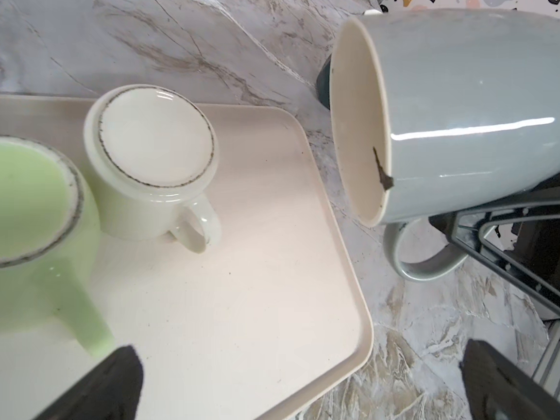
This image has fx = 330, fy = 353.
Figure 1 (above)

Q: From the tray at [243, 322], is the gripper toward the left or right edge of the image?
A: Right
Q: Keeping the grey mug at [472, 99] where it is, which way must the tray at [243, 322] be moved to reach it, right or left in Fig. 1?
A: Right
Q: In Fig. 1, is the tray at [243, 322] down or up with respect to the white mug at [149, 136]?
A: Down
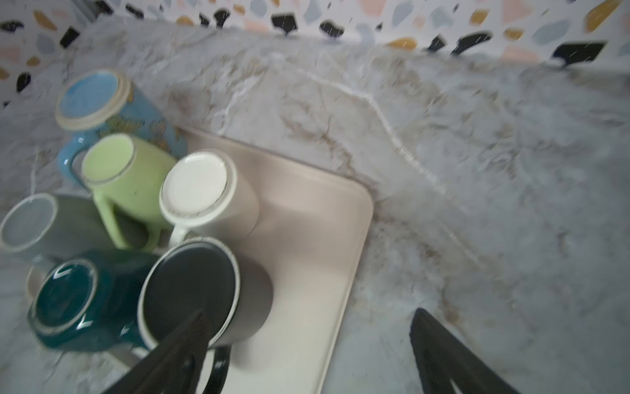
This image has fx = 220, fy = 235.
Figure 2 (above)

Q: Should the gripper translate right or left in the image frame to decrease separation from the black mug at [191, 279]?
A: Left
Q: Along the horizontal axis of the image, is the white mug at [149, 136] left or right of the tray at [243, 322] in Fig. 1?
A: Left
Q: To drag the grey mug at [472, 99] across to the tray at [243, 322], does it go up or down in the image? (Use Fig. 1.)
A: Down
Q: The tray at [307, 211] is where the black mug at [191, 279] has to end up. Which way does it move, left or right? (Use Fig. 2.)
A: Right
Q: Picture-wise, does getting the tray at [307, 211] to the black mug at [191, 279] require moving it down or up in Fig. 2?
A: Down
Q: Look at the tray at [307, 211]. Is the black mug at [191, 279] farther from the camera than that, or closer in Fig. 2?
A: Closer
